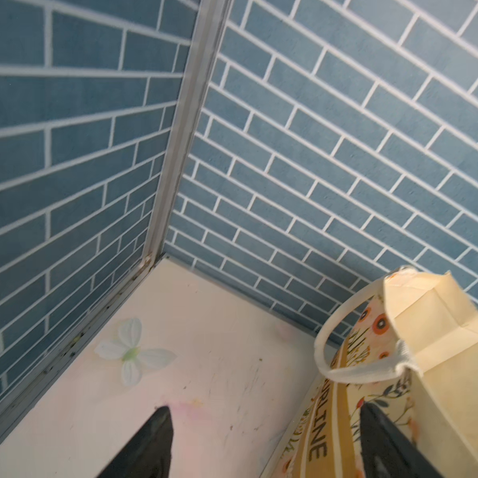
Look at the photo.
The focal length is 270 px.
Question: How far apart sideways are the gripper tips and the bag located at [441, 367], and in what direction? A rough figure will do.
Answer: right: 28 cm

Question: How far ahead along the tool axis is the bag from the TCP? A rough figure will do.
Answer: about 24 cm

